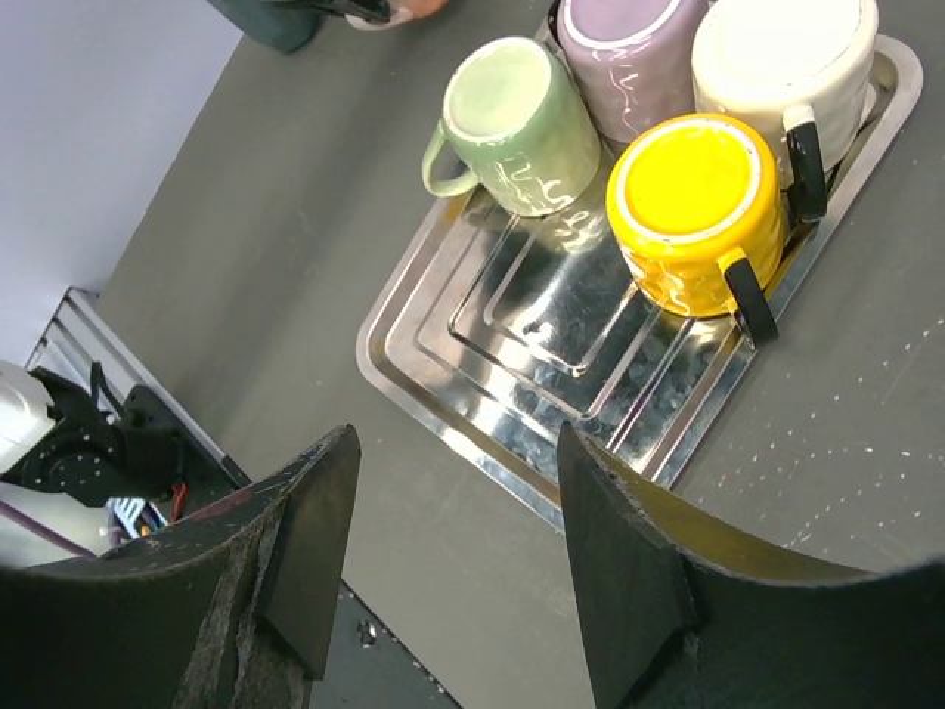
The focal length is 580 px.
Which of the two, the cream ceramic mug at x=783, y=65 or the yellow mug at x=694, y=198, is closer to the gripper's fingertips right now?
The yellow mug
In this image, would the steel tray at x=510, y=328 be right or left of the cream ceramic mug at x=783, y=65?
Left
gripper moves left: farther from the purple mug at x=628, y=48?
Yes
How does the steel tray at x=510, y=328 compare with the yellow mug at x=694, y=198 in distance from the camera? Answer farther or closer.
Farther
